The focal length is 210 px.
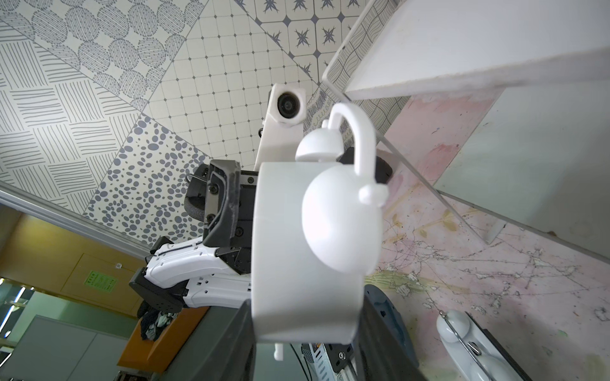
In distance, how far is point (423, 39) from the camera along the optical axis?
0.447 feet

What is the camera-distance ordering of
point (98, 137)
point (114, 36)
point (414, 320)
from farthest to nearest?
point (98, 137)
point (114, 36)
point (414, 320)

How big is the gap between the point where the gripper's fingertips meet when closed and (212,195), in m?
0.113

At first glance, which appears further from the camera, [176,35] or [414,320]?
[176,35]

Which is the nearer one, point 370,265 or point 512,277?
point 370,265

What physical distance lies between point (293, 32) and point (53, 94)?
0.589 meters

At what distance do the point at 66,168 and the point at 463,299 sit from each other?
2.938ft

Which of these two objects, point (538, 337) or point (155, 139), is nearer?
point (538, 337)

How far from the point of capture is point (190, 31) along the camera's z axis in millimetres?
522

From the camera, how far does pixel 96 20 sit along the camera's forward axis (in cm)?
47.0

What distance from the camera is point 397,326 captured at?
0.354m

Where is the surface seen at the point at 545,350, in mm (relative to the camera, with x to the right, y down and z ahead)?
(280, 177, 246)

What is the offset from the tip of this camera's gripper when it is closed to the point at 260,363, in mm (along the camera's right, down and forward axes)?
(-121, 425, 519)

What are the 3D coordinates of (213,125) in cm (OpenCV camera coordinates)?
(-24.7, -15.9, 59.7)

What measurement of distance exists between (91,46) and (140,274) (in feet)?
1.617

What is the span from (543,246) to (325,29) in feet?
2.109

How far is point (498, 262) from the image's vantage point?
31.6 cm

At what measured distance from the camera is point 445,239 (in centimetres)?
38.9

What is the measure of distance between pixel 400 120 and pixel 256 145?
0.451m

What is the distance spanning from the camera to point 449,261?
0.367m

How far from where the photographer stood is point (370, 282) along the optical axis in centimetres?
46.9

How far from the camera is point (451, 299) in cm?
33.9

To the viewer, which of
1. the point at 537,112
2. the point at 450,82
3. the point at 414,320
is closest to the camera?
the point at 450,82

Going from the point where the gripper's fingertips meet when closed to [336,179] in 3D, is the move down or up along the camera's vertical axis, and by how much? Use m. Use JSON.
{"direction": "up", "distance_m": 0.053}

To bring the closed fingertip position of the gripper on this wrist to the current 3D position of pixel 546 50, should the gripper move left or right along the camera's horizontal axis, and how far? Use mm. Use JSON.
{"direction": "right", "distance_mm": 80}

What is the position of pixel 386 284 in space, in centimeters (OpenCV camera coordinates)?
(17.2, 18.7, 43.5)

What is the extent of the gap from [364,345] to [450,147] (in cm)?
52.2
